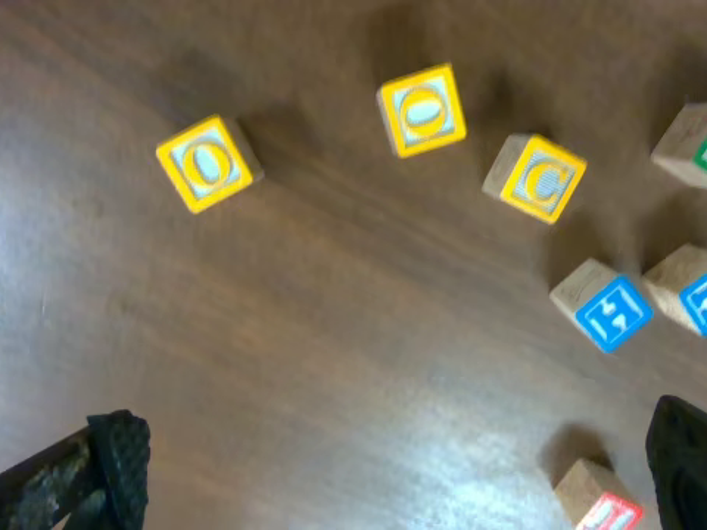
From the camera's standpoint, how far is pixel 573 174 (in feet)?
0.68

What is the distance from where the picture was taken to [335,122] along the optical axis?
228 mm

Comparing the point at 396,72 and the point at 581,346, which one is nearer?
the point at 396,72

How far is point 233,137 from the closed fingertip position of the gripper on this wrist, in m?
0.15

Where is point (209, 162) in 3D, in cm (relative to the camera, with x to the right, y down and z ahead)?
(-5.9, -4.3, 20.3)

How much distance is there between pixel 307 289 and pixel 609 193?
0.537ft

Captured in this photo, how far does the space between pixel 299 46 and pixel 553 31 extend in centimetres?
11.8

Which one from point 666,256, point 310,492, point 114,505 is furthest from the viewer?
point 310,492

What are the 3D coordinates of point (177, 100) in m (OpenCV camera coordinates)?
(-0.081, -0.076, 0.225)

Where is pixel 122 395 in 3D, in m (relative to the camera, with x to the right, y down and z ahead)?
(-0.125, 0.071, 0.267)

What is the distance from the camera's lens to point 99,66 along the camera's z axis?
22.1 cm

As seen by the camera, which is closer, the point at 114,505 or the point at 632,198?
the point at 114,505

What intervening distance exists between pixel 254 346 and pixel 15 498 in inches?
7.65

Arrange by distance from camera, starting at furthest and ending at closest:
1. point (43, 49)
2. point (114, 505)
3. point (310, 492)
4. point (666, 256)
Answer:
point (310, 492)
point (666, 256)
point (43, 49)
point (114, 505)

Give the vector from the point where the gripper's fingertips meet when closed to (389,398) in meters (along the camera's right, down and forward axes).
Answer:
(0.016, 0.041, 0.174)

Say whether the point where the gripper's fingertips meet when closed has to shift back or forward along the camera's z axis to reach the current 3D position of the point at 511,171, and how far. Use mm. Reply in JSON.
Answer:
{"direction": "forward", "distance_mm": 111}

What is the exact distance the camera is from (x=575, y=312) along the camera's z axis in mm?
225

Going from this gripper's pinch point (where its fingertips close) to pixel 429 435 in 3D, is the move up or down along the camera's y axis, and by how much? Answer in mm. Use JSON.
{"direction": "down", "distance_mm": 65}

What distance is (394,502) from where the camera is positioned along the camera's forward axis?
0.29m

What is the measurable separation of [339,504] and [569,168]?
0.755 ft

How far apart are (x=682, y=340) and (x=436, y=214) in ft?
0.54

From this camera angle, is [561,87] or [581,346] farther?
[581,346]

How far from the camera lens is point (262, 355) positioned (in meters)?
0.26

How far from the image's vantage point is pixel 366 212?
0.789 ft

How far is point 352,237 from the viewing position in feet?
0.80

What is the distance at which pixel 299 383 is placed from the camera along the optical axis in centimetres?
26.6

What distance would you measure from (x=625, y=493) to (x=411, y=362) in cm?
14.9
